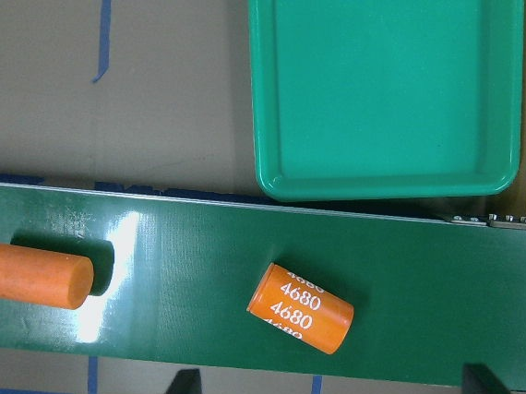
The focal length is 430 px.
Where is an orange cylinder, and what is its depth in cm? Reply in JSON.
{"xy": [286, 300], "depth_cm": 36.1}
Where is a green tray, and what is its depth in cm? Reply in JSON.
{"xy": [384, 99], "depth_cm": 42.2}
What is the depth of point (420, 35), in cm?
41.4
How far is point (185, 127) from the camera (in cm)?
43.2
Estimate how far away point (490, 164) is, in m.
0.42
